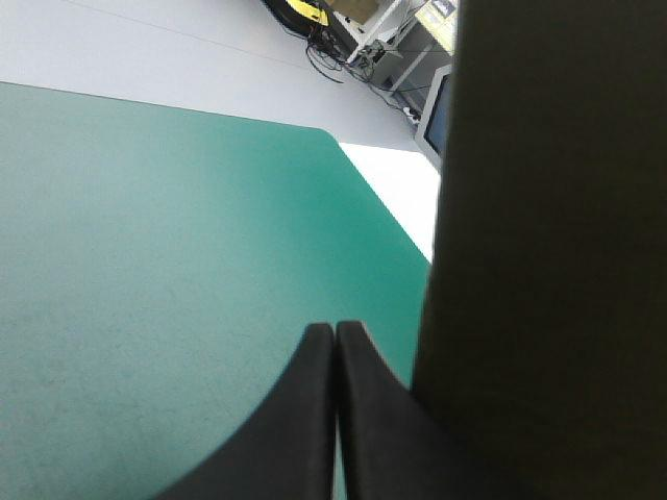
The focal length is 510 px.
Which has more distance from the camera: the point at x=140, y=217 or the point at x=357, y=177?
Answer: the point at x=357, y=177
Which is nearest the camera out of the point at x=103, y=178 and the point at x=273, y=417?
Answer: the point at x=273, y=417
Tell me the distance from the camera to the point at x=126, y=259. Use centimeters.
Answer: around 49.1 centimetres
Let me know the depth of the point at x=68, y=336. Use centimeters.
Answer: around 40.4 centimetres
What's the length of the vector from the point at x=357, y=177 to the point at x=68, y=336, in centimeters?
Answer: around 66.2 centimetres
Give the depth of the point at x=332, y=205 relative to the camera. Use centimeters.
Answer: around 84.0 centimetres
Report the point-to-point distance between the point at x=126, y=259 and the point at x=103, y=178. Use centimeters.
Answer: around 10.8 centimetres
